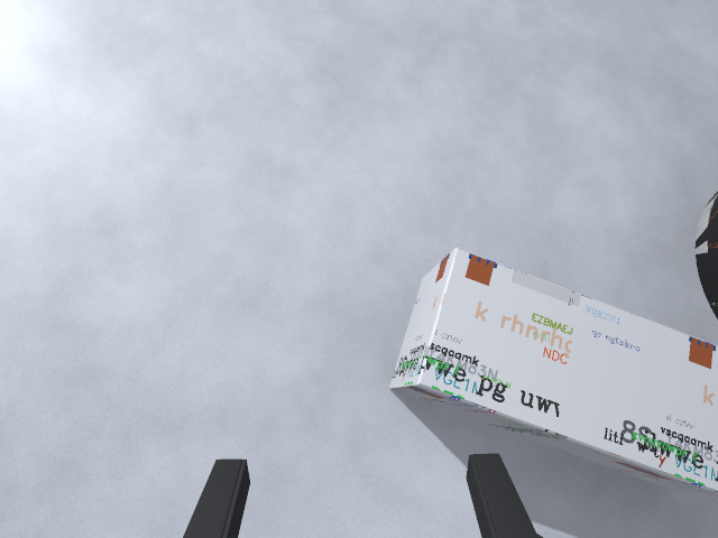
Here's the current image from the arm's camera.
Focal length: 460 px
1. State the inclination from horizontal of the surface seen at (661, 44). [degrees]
About 0°.
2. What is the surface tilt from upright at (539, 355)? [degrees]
About 90°.
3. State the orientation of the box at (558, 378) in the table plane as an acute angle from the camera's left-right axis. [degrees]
About 19°.
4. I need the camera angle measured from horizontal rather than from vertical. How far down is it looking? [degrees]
About 72°.
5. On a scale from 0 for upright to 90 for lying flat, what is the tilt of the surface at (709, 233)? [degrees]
About 18°.
